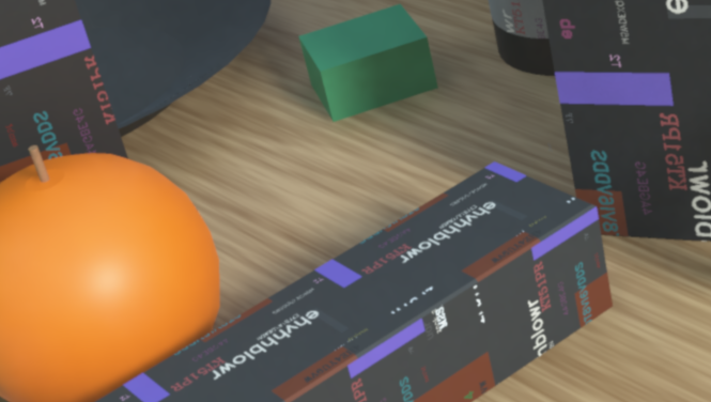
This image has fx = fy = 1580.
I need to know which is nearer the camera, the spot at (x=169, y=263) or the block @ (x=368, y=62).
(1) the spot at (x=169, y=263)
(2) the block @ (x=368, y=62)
1
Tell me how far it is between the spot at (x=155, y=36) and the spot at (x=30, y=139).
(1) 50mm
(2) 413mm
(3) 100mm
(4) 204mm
4
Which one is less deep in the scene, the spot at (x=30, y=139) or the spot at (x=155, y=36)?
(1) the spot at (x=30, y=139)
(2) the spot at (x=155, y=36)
1
